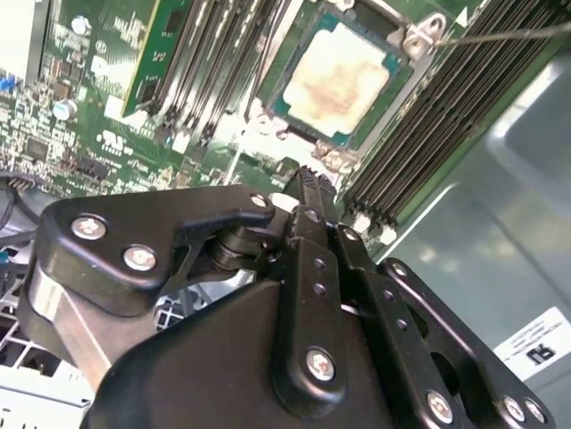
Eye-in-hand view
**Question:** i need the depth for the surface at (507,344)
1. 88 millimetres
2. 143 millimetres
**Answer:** 2. 143 millimetres

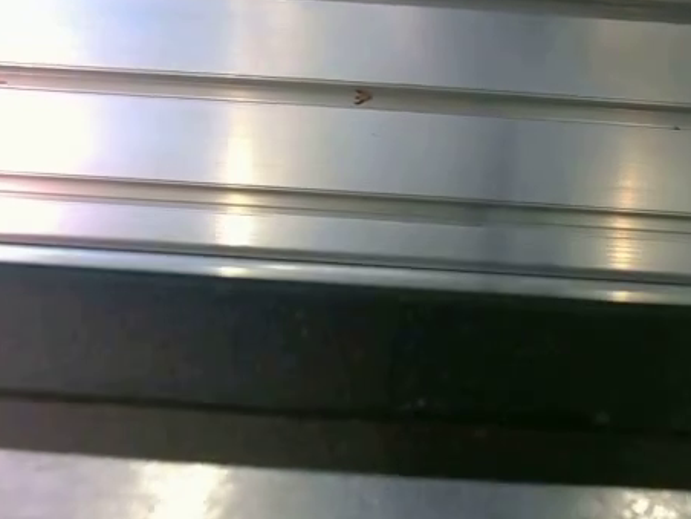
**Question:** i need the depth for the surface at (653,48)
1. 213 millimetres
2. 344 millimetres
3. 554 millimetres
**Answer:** 1. 213 millimetres

